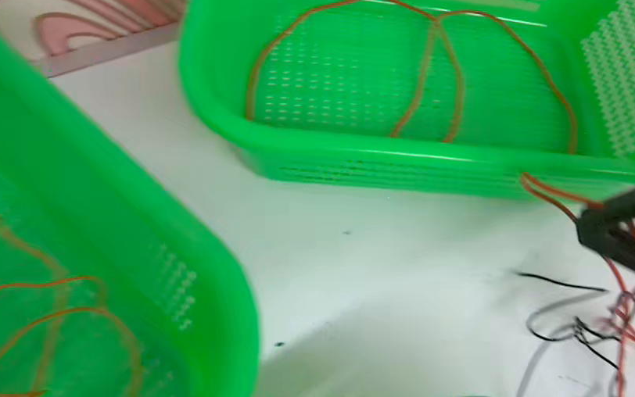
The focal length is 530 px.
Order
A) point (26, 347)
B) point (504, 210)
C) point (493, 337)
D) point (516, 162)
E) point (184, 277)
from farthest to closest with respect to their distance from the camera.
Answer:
1. point (504, 210)
2. point (493, 337)
3. point (26, 347)
4. point (516, 162)
5. point (184, 277)

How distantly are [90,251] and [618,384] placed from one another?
0.359 m

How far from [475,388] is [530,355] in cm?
4.7

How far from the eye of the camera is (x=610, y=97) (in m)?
0.434

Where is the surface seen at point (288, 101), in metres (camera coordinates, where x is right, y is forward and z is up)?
(-0.021, 0.434, 0.076)

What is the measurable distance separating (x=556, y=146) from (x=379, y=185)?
0.169m

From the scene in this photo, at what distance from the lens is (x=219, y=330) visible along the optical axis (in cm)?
26.3

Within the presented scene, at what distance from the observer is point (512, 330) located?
1.180 ft

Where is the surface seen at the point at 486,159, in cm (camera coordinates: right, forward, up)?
(10.3, 30.7, 2.2)

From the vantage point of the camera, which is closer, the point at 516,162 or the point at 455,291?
the point at 516,162

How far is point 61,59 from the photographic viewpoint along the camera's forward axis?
0.462m

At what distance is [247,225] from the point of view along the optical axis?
1.261 feet

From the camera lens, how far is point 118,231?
31.3cm

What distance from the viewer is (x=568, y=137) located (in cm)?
44.0

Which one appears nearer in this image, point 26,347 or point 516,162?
point 516,162

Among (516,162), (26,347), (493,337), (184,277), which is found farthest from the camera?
(493,337)

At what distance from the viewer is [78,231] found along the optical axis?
35.4 centimetres

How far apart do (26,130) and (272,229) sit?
161mm

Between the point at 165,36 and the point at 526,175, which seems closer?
the point at 526,175

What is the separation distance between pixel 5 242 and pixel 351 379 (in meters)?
0.237

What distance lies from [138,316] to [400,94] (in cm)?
26.1

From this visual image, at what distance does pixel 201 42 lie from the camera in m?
0.337

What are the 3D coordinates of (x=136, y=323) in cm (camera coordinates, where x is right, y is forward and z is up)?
(-10.9, 33.9, -7.1)
